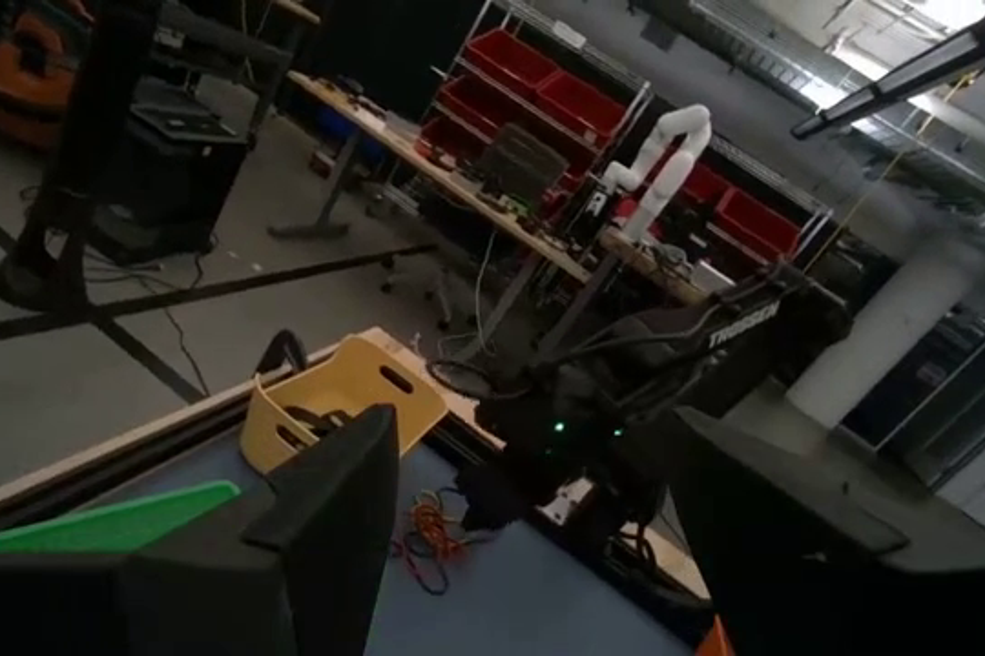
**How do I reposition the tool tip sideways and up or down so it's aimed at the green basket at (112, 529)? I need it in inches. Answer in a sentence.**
Centering the claw on the green basket at (112, 529) means moving it 9.6 inches to the left and 7.3 inches down.

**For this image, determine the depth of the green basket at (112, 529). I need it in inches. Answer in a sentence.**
Looking through the camera, the green basket at (112, 529) is about 14.4 inches away.

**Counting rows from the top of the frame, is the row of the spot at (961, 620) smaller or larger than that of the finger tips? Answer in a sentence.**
The row number is larger for the spot at (961, 620).

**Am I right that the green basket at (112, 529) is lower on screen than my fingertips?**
Yes.

